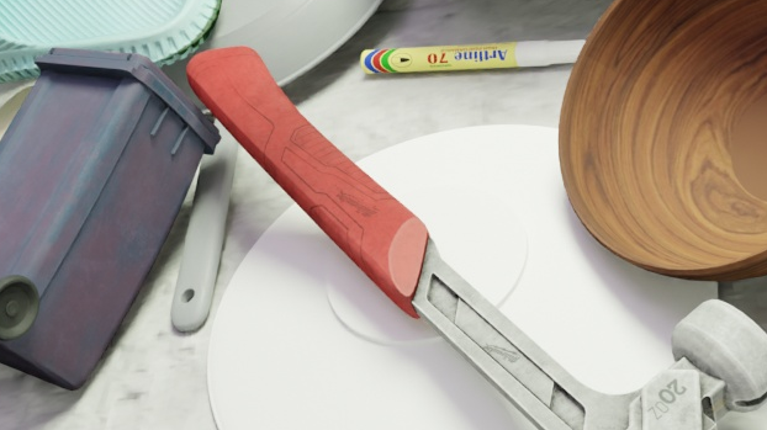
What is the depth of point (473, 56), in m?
0.62
